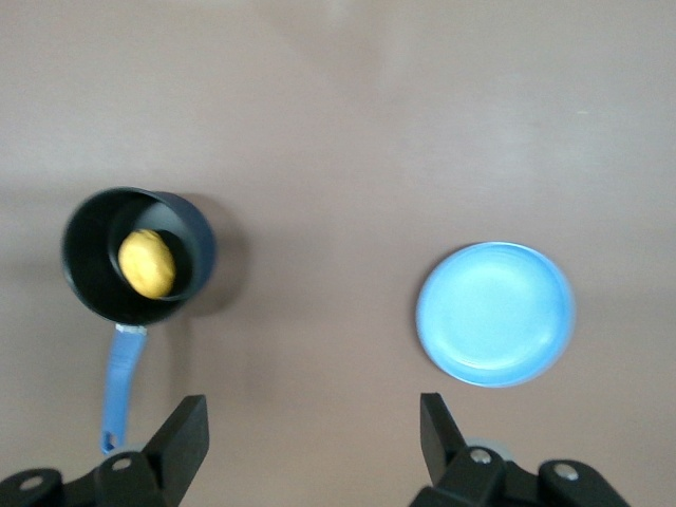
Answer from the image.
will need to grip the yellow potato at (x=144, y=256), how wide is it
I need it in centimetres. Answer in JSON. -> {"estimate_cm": 6.3}
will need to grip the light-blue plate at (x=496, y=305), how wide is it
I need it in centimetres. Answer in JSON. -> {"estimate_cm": 20.2}
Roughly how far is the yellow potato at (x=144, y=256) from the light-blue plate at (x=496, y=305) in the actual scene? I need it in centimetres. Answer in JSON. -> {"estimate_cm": 46.9}
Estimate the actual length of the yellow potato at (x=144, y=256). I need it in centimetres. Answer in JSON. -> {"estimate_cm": 9.0}
